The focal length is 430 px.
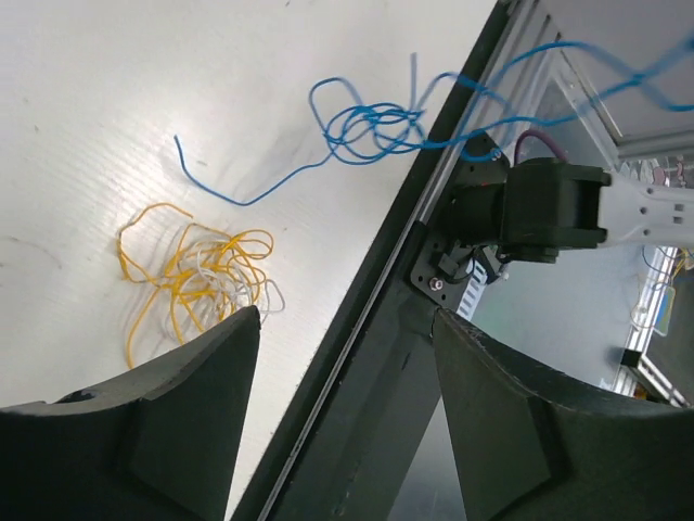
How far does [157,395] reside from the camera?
0.075 meters

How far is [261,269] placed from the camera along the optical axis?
0.353 meters

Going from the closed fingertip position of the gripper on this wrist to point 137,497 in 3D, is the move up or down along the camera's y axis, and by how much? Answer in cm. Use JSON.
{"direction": "down", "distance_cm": 2.0}

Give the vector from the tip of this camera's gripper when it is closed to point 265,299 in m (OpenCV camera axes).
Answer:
(-0.064, 0.008, 0.207)

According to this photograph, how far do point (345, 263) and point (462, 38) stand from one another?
287 millimetres

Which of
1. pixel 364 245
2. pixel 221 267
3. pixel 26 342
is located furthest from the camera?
pixel 364 245

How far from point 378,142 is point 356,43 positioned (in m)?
0.091

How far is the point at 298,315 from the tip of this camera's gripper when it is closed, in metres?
0.230

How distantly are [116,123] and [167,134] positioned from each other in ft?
0.108

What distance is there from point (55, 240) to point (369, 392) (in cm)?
29.0

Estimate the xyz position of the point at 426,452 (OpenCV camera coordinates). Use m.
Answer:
(0.091, 0.200, 0.461)

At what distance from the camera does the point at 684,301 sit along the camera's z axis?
2.740 ft

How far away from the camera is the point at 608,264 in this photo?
2.150ft

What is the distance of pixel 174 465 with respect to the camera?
3.10 inches

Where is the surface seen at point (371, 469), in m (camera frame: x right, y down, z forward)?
(0.027, 0.199, 0.421)

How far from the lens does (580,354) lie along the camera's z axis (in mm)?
625

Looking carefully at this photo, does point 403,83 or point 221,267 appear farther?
point 403,83

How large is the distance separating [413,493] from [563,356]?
0.303 meters

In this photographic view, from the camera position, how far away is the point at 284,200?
0.360 m

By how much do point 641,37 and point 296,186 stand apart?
0.481 m

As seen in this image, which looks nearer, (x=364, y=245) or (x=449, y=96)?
(x=364, y=245)

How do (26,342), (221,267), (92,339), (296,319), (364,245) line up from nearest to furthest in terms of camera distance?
1. (26,342)
2. (92,339)
3. (221,267)
4. (296,319)
5. (364,245)

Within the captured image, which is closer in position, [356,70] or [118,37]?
[118,37]

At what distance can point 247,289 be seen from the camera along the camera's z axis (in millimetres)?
345

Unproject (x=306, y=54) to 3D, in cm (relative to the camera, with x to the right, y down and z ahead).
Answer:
(-3.2, -18.4, 36.3)

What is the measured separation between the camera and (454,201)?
44.4 centimetres

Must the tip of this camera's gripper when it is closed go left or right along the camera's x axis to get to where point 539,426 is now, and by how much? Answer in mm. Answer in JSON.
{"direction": "right", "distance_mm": 33}
